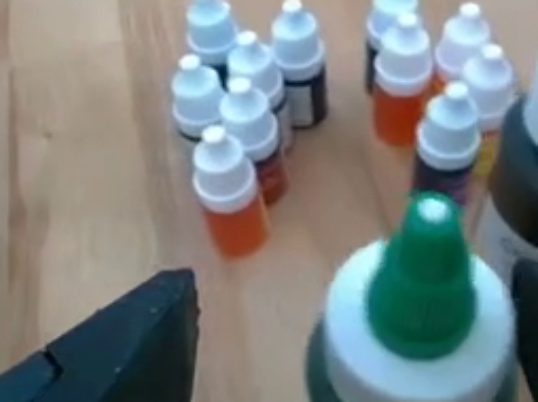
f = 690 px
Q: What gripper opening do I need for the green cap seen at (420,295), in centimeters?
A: 1.2
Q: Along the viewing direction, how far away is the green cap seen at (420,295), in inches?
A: 3.3
